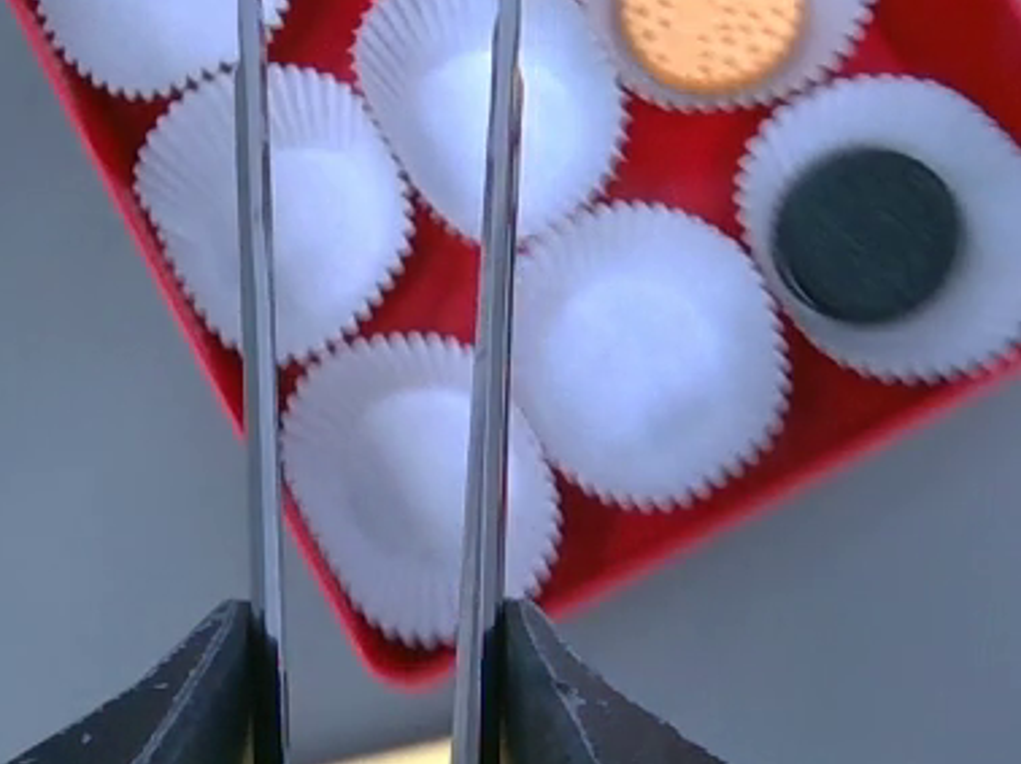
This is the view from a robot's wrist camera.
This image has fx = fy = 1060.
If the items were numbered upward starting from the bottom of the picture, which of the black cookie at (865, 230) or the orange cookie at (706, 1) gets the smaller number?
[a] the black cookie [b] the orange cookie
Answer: a
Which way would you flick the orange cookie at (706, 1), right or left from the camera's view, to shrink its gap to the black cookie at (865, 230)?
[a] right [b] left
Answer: a
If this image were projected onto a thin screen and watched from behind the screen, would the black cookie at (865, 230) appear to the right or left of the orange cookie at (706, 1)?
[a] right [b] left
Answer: b
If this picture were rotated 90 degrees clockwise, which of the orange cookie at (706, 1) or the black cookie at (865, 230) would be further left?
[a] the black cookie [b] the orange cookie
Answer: a
